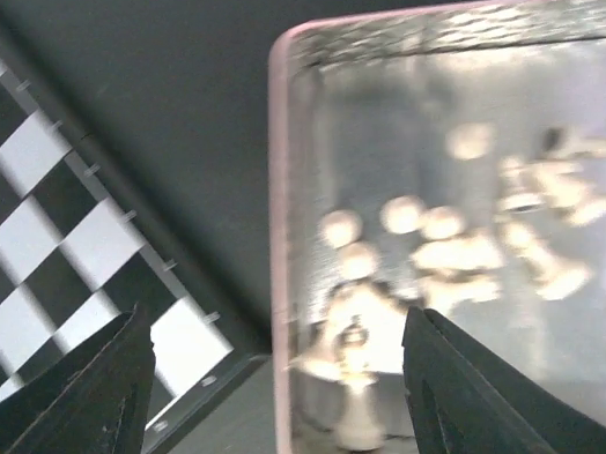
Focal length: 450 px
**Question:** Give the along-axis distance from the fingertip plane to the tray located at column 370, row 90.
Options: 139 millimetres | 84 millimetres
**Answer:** 139 millimetres

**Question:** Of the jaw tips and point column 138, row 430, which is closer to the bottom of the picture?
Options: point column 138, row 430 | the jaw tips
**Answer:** point column 138, row 430

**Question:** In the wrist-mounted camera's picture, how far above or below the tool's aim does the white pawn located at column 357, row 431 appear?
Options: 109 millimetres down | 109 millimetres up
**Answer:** 109 millimetres down

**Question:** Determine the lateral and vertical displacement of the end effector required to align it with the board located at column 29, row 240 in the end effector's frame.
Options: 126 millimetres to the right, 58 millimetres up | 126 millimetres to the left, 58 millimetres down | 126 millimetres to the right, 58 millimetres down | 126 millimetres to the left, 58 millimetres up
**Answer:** 126 millimetres to the left, 58 millimetres down

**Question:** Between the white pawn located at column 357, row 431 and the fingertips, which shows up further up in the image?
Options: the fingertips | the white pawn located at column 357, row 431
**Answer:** the fingertips

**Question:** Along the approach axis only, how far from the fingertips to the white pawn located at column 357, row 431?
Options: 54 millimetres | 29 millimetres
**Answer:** 54 millimetres

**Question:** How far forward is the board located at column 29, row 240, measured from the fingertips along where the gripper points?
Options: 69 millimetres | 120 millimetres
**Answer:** 120 millimetres

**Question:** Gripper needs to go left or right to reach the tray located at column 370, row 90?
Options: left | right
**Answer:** right

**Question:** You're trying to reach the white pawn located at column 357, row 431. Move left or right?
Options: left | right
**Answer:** right

